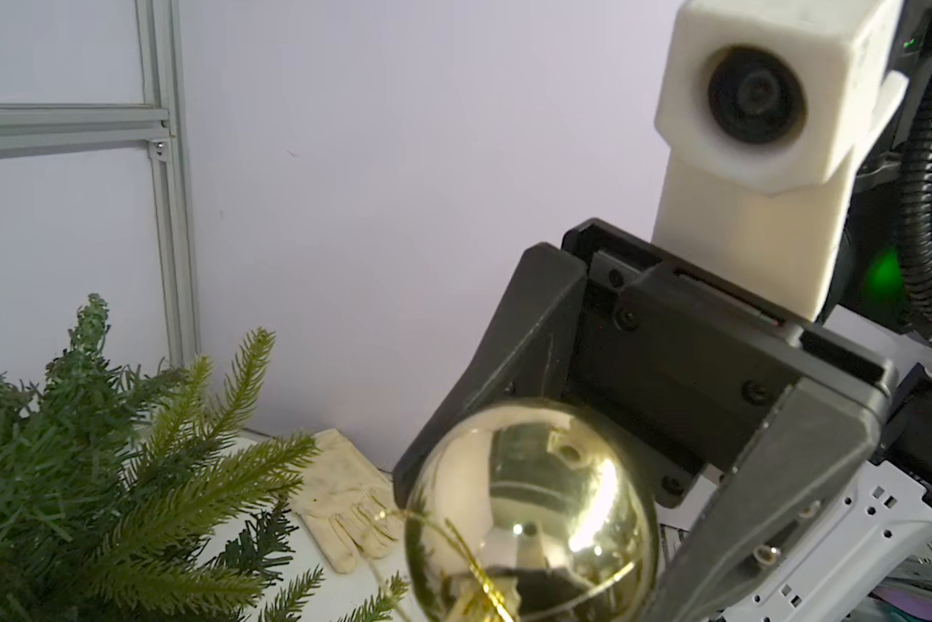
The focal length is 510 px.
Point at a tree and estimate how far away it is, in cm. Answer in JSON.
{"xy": [10, 604], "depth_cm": 19.7}
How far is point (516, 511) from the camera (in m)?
0.10
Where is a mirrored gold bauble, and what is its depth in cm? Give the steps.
Pixel: (528, 518)
Edges: (408, 564), (653, 517)
Size in the image = √((653 − 408)² + (564 − 517)²) = 249 px
True size ≈ 5.1 cm
Depth = focal length × true size ÷ size in the image = 510 × 5.1 ÷ 249 = 10.4 cm
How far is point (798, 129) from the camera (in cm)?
9.3
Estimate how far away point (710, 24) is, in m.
0.09
